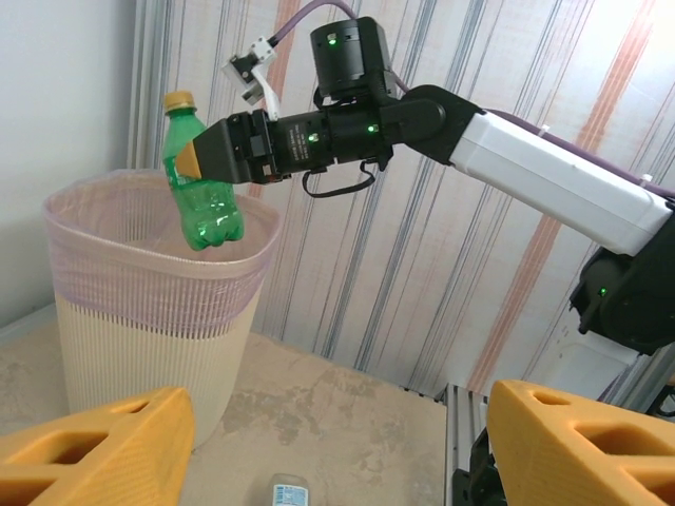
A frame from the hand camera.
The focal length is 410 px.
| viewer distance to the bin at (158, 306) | 424mm |
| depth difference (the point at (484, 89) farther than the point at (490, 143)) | 295mm |
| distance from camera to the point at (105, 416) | 76mm |
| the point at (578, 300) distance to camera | 420mm |
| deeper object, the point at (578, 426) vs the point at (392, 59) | The point at (392, 59) |
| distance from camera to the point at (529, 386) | 86mm |
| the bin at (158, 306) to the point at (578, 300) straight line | 433mm |
